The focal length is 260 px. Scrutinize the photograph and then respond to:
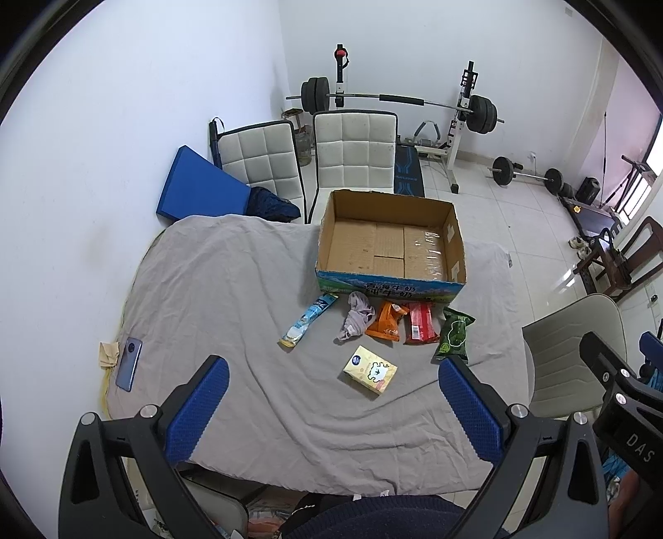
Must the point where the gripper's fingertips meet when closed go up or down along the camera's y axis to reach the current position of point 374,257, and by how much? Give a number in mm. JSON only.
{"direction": "up", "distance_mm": 100}

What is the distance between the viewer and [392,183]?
3.971ft

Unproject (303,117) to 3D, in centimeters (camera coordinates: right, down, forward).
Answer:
(-25.5, -138.9, 179.5)

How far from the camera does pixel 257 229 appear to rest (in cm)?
71.7

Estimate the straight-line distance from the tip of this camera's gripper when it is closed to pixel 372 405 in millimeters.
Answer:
409

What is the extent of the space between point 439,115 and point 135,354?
2.48 meters

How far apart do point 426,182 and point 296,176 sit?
4.136ft

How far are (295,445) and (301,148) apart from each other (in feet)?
7.34

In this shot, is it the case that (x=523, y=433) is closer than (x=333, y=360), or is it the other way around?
(x=523, y=433)

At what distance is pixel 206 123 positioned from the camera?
86.2cm

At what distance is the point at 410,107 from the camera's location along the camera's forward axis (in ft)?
5.55

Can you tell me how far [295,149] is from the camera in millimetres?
1039

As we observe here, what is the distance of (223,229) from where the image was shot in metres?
0.72

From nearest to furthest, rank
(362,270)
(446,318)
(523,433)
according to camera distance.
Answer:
(523,433), (446,318), (362,270)

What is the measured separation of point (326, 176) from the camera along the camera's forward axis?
1.21 m

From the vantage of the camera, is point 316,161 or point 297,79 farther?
point 297,79

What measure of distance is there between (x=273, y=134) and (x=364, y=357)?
994 mm

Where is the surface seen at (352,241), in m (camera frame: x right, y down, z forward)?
(0.051, -0.111, 0.673)

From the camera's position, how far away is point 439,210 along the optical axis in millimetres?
625

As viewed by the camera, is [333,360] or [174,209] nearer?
[333,360]

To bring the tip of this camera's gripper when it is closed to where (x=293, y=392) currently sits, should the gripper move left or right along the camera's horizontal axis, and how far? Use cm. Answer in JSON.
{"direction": "left", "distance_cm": 8.2}

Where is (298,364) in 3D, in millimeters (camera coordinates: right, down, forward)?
(-75, 175, 521)

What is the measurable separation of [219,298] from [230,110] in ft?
3.44

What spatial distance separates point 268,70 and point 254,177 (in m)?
0.99

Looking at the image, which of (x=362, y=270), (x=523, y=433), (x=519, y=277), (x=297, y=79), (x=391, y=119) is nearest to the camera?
(x=523, y=433)

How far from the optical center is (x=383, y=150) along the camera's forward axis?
1075 millimetres

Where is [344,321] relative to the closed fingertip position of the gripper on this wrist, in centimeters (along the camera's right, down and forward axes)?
(2.4, 5.1, 43.9)
